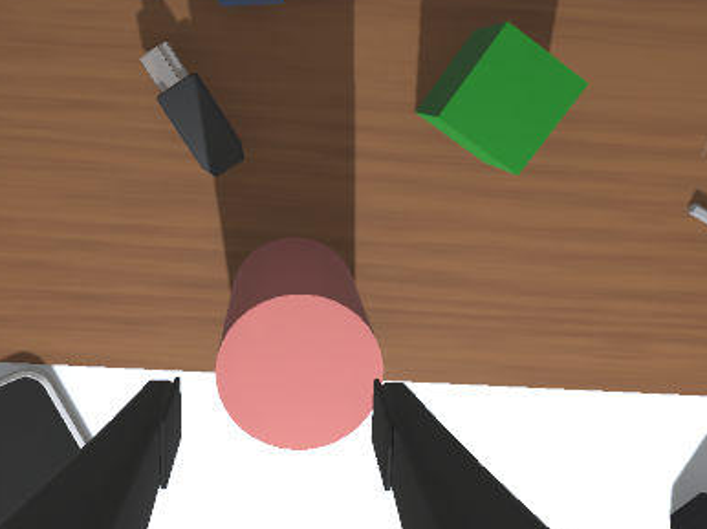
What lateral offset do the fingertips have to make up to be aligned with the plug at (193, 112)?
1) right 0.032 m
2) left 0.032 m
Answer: 2)
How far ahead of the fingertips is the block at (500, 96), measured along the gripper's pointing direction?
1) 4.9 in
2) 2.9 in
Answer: 1)
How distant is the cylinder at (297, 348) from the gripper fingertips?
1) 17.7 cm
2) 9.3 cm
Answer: 2)
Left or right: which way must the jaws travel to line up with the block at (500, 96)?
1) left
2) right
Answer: 2)
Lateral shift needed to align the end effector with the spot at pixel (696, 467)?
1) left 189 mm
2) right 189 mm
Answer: 2)
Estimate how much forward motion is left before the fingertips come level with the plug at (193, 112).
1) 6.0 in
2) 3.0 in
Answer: 1)
